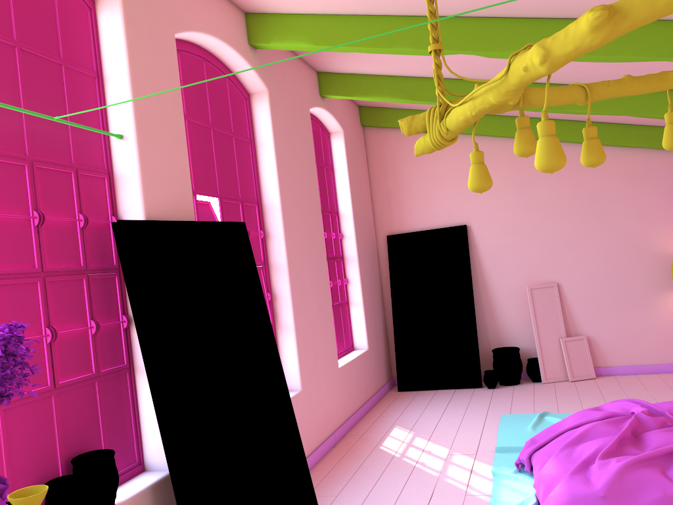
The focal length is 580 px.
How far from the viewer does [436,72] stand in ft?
8.49

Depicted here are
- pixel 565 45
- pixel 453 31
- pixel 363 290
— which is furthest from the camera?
pixel 363 290

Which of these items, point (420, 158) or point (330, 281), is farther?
point (420, 158)

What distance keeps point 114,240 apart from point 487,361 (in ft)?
19.6

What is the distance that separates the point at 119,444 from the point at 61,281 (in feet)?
3.34

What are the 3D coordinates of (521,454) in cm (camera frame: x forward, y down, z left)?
(465, 155, -148)

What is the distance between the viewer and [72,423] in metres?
3.06

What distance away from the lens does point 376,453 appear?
5.56m

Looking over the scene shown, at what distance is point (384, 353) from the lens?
833cm

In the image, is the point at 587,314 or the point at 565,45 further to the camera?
the point at 587,314

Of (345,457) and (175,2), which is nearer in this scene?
(175,2)

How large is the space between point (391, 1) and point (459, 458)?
3.85 m

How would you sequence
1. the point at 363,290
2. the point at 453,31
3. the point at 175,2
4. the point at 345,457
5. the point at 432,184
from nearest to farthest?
the point at 175,2 < the point at 453,31 < the point at 345,457 < the point at 363,290 < the point at 432,184

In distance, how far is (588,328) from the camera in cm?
771

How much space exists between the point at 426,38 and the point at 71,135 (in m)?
2.80

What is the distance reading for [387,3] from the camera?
14.8ft

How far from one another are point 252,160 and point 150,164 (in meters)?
1.92

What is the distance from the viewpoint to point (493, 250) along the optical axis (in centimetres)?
809

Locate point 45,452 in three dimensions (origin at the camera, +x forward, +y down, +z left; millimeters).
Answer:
(2871, 950, 1436)

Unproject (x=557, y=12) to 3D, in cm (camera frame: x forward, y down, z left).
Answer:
(423, -179, -160)

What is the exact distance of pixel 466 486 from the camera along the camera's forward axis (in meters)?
4.52

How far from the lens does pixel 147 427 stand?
3.51 metres

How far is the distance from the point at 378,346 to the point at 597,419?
3.76 meters
